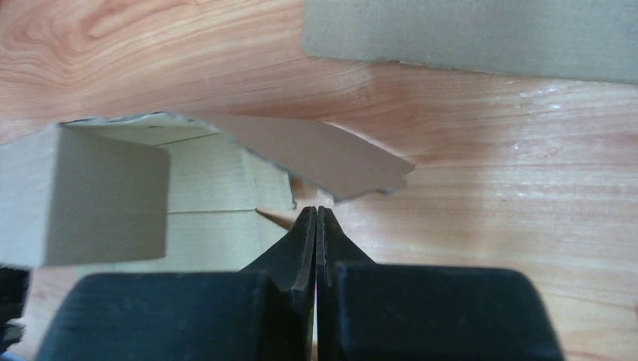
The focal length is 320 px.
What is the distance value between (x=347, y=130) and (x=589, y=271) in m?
0.116

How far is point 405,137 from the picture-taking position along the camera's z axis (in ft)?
0.485

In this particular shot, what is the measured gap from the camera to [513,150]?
0.130 m

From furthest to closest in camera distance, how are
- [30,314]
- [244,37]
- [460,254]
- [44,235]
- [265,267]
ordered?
[30,314], [244,37], [460,254], [44,235], [265,267]

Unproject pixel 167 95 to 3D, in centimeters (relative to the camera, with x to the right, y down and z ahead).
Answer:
(-9.6, -5.4, 20.9)

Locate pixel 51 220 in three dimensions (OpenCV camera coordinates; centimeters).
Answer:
(-8.6, 1.4, 10.4)

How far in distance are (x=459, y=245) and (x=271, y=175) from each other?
10.4cm

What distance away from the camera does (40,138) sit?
11.3 centimetres

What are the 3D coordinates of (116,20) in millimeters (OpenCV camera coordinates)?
(-134, -106, 214)

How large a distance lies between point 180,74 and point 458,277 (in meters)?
0.208

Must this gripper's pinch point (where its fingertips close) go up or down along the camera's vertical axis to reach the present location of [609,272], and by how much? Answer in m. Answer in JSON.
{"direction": "down", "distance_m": 0.019}

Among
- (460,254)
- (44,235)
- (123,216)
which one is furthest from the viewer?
(460,254)

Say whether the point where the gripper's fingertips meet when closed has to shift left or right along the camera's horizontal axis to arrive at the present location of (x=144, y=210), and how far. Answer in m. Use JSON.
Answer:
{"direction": "left", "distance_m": 0.064}

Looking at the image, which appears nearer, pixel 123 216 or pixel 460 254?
pixel 123 216

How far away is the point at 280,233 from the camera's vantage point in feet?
0.633

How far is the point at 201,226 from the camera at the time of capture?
222mm

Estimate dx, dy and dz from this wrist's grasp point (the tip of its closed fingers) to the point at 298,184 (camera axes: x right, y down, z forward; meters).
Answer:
(-0.004, -0.015, 0.030)

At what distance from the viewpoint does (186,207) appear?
22.4 cm

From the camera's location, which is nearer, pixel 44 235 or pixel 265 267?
pixel 265 267

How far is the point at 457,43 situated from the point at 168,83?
0.170 meters

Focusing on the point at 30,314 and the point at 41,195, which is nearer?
the point at 41,195

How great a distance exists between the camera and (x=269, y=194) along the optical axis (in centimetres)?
18.9

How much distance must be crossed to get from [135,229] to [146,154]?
1.19 inches

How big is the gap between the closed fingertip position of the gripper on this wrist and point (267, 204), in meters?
0.048

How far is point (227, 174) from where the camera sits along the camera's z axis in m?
0.200

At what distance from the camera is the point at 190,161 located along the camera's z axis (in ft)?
0.696

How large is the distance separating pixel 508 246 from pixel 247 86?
0.152 meters
